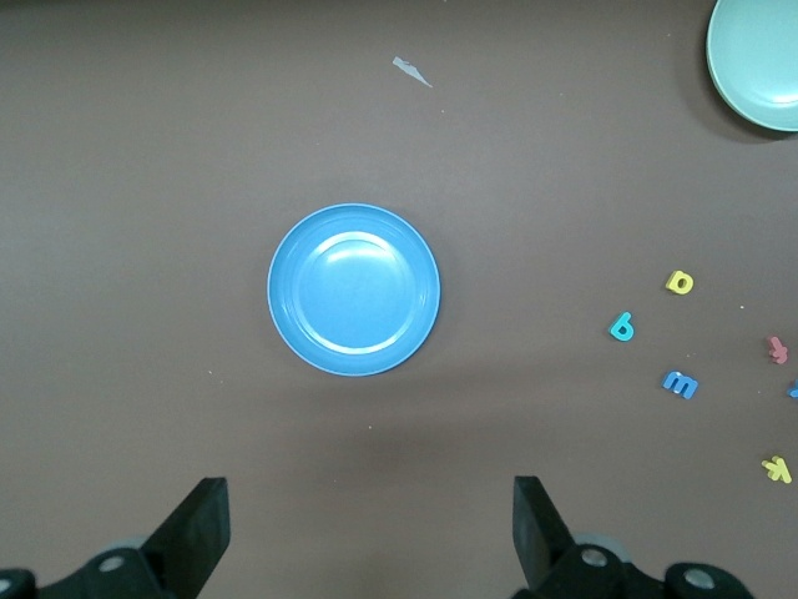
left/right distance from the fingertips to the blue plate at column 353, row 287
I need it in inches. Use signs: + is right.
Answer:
-1.9
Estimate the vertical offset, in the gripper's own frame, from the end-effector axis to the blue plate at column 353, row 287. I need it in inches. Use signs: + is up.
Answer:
1.8
